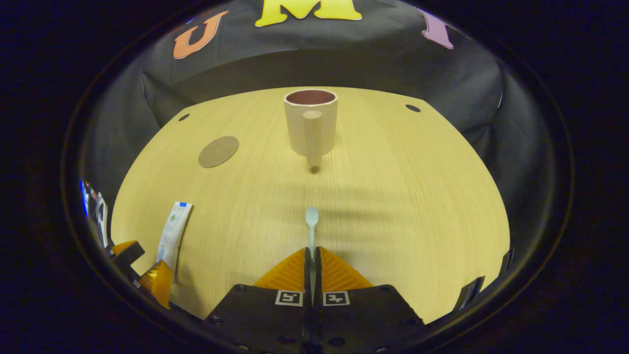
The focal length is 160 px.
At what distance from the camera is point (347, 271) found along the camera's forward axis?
103mm

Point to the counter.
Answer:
(417, 206)

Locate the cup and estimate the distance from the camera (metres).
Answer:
(311,123), 0.158 metres

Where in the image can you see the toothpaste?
(173, 236)

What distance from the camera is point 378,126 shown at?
304 millimetres

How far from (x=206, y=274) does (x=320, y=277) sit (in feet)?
0.519

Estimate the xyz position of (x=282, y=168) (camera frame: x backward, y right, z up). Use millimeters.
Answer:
(-240, -44, 40)

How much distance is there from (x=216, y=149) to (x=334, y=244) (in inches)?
11.68

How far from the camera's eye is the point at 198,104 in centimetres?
50.4

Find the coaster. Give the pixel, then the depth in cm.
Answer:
(219, 152), 27.4 cm

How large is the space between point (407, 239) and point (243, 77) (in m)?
0.736

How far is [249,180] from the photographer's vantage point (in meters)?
0.230

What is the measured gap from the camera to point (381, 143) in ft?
0.884

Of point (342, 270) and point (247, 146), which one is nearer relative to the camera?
point (342, 270)

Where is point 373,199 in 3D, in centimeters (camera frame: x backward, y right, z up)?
(-20.3, 8.1, -1.1)

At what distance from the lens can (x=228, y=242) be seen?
17.4 centimetres

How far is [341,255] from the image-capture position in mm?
164

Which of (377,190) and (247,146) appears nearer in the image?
(377,190)

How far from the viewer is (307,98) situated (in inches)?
8.87

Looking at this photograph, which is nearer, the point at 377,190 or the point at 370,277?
the point at 370,277

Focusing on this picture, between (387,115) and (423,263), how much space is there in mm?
379

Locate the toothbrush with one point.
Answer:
(312, 224)
